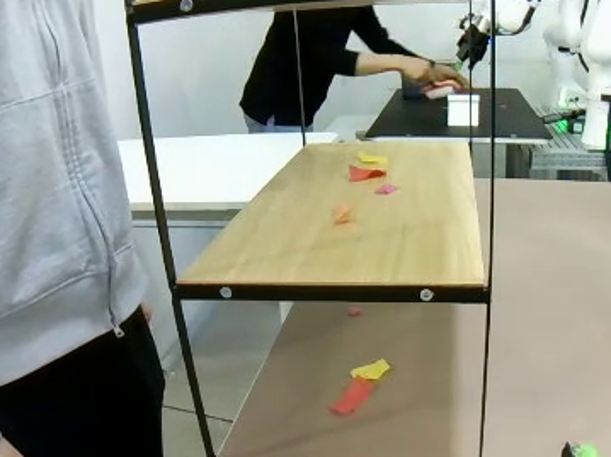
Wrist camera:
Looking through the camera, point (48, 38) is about 565 millimetres away.
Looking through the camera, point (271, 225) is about 480 millimetres away.
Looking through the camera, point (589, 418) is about 451 millimetres away.
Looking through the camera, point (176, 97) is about 2507 millimetres away.
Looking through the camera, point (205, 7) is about 331 millimetres away.
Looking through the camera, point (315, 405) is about 517 millimetres away.
